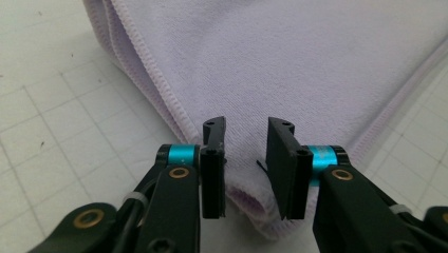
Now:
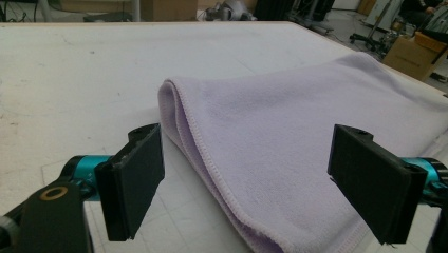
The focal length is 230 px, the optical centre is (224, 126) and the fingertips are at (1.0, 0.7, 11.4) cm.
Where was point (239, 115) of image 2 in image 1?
[206, 18]
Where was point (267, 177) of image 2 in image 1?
[246, 100]
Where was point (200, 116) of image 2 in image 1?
[147, 28]
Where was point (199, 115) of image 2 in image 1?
[145, 27]
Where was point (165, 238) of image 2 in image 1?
[116, 188]
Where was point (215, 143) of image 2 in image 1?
[174, 66]
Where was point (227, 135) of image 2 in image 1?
[190, 50]
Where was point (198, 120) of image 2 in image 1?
[145, 35]
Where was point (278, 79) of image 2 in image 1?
out of view
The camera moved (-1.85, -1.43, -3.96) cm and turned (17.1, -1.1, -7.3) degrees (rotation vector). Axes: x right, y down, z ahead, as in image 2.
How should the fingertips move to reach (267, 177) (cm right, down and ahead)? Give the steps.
In image 1: (246, 100)
Lens distortion: small
Without the rotation = (246, 100) rotated by (-17.1, 1.1, 7.3) degrees = (250, 172)
Parallax in x = 250 − 267 = -17 px
Pixels from centre = 250 − 224 = 26 px
Depth = (focal length × move right − pixels from centre × move ahead) ÷ parallax = (230 × (-1.85) − 26 × (-3.96)) ÷ (-17) = (-425.5 − (-102.96)) ÷ (-17) = -322.54 ÷ (-17) = 19.0 cm
Right of the camera = (x − centre x) × depth ÷ focal length = (267 − 224) × 19.0 ÷ 230 = 3.6 cm
Down from the camera = (y − centre y) × depth ÷ focal length = (177 − 126) × 19.0 ÷ 230 = 4.2 cm
From the fingertips = (right, down, depth) − fingertips = (3.6, 4.2, 19.0) − (1.0, 0.7, 11.4) = (2.6, 3.5, 7.6) cm
Would closing now pinch that exact spot? no
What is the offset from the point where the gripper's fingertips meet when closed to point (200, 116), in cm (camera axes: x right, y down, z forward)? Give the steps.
In image 1: (147, 28)
Lens distortion: small
Without the rotation = (147, 28) rotated by (-17.1, 1.1, 7.3) degrees = (166, 94)
Parallax in x = 166 − 200 = -34 px
Pixels from centre = 166 − 224 = -58 px
Depth = (focal length × move right − pixels from centre × move ahead) ÷ parallax = (230 × (-1.85) − (-58) × (-3.96)) ÷ (-34) = (-425.5 − 229.68) ÷ (-34) = -655.18 ÷ (-34) = 19.3 cm
Right of the camera = (x − centre x) × depth ÷ focal length = (200 − 224) × 19.3 ÷ 230 = -2.0 cm
Down from the camera = (y − centre y) × depth ÷ focal length = (116 − 126) × 19.3 ÷ 230 = -0.8 cm
From the fingertips = (right, down, depth) − fingertips = (-2.0, -0.8, 19.3) − (1.0, 0.7, 11.4) = (-3.0, -1.5, 7.9) cm
Would closing now pinch that exact spot? no
